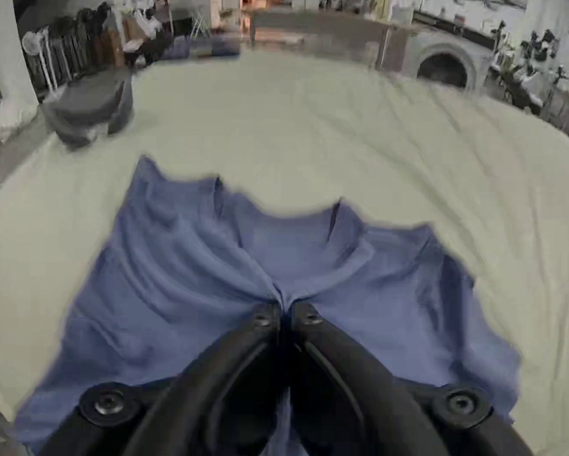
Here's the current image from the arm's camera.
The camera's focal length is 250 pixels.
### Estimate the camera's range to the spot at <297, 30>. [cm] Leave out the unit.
98.6

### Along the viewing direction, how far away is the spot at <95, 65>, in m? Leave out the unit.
2.742

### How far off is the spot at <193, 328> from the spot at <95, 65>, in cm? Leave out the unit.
489.7

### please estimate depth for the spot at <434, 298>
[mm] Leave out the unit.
200

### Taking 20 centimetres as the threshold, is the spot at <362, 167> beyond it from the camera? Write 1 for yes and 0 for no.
1

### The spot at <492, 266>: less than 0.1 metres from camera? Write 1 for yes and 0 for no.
0

